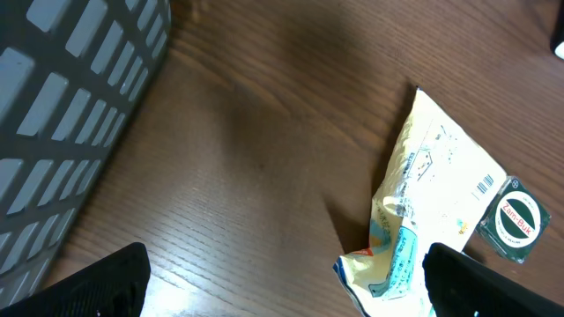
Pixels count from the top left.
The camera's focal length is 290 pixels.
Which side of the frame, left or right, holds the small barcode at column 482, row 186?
right

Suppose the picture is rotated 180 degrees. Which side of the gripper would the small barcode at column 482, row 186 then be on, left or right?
left

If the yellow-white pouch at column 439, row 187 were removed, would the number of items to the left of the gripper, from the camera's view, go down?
no

